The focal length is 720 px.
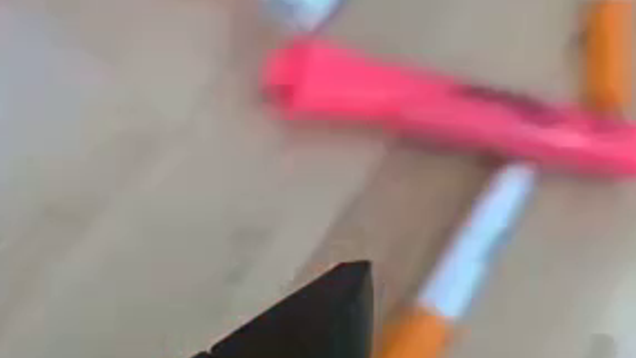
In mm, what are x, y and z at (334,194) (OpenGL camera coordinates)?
(5, -4, -183)

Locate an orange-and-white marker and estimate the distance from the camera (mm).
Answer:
[436, 301], 181 mm

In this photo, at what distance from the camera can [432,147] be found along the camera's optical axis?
0.195 meters

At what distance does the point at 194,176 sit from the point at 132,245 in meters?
0.020

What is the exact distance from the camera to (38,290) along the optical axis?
158 mm

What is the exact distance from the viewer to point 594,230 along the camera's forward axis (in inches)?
8.41

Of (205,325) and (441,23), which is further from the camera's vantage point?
(441,23)

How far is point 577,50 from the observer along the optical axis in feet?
0.719

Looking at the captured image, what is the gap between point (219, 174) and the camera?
0.173 metres

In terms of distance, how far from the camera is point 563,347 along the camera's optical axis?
0.668 feet

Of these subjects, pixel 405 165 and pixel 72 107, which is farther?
pixel 405 165

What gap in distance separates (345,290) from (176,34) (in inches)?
3.87

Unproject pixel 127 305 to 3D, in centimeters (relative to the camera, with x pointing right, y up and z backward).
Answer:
(-3.8, -2.7, -16.3)

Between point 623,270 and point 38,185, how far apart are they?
0.164 meters

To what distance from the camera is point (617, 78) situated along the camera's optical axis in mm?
214

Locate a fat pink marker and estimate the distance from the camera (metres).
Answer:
[463,116], 0.184 metres

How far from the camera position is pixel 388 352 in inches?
7.02

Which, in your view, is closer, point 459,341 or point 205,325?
point 205,325

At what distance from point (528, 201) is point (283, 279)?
77mm
